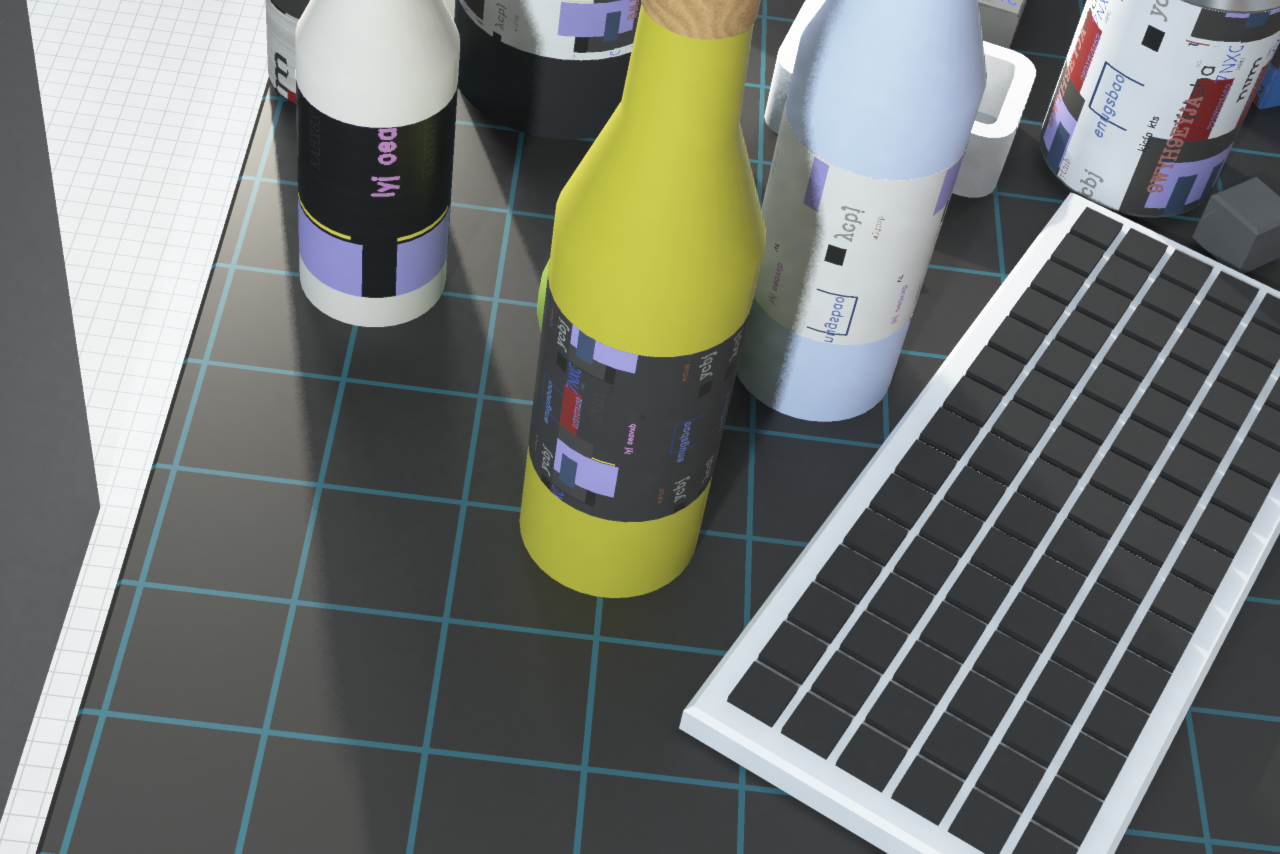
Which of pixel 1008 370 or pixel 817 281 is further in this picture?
pixel 1008 370

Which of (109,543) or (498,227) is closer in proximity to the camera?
(498,227)

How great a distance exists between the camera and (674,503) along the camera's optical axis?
59.6 cm

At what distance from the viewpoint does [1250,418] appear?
0.695 metres

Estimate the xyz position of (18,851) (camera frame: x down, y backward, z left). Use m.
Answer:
(0.319, -1.448, 0.467)

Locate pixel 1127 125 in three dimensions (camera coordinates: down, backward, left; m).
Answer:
(-0.117, -0.747, -0.189)

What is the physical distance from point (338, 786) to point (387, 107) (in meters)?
0.214

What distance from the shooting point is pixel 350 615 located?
2.000ft

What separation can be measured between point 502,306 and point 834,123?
0.166 m

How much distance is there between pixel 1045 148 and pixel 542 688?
1.106 feet

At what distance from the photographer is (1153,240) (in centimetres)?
74.8

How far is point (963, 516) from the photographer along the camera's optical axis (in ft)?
2.114

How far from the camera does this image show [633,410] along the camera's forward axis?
557mm

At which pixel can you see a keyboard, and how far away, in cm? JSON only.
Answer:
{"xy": [1026, 561], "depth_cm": 63.5}

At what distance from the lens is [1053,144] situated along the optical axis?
2.572 feet

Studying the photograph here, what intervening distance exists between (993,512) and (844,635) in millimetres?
78

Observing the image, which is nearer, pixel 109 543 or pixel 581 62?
pixel 581 62

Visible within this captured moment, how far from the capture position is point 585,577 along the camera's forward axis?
62.0cm
